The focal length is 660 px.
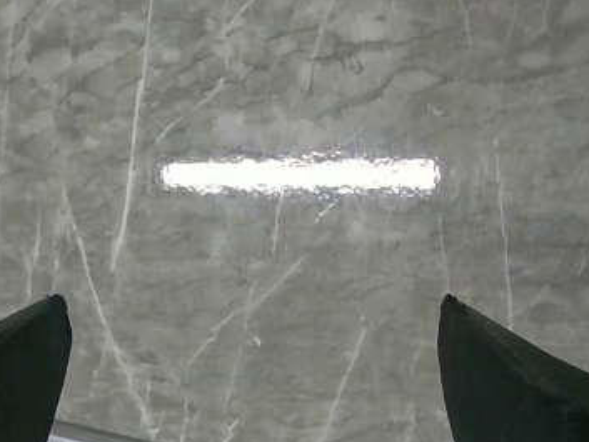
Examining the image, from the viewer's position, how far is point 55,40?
295 millimetres

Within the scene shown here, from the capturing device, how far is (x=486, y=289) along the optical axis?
25.2 centimetres

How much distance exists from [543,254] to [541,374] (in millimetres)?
151

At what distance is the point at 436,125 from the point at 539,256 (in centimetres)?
6.0

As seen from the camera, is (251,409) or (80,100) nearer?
(80,100)

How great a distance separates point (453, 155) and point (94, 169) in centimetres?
16.9

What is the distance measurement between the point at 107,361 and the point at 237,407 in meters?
0.080

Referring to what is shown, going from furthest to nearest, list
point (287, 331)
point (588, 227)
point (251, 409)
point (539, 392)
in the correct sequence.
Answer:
point (251, 409)
point (287, 331)
point (588, 227)
point (539, 392)

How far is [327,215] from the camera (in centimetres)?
26.9

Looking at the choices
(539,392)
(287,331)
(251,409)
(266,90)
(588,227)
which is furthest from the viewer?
(251,409)

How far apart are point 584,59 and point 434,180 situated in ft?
0.211

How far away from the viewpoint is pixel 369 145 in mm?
252

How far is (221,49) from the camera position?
0.264 m

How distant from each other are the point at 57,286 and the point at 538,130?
0.829 feet

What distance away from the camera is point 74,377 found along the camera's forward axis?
0.369 metres

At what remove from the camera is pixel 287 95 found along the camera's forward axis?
0.848 feet

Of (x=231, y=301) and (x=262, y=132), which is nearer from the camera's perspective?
(x=262, y=132)

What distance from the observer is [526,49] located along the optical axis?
8.62 inches

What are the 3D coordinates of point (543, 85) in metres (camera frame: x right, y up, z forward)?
(0.082, 0.045, 0.220)

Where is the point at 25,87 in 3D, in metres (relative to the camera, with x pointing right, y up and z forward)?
(-0.129, 0.064, 0.312)

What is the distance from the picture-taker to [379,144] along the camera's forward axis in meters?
0.250

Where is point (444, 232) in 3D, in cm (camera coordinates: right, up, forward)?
(5.7, -0.5, 25.1)

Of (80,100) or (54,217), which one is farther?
(54,217)
